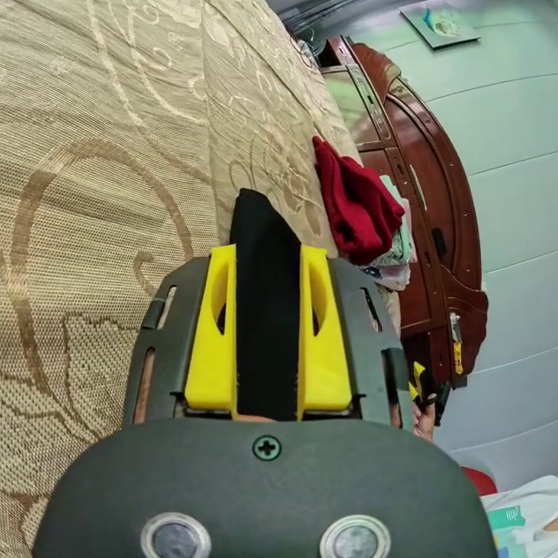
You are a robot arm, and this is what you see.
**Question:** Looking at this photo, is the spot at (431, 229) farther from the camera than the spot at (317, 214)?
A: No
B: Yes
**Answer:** B

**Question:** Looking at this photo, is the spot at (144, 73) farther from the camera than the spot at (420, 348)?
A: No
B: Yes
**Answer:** A

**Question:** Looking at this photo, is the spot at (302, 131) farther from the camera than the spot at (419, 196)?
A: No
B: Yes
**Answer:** A

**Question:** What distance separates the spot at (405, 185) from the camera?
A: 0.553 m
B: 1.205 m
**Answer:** B

